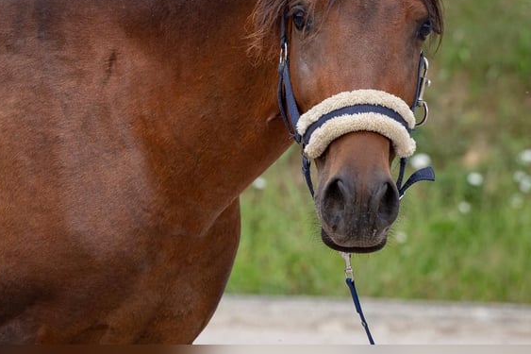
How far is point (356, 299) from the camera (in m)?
5.984
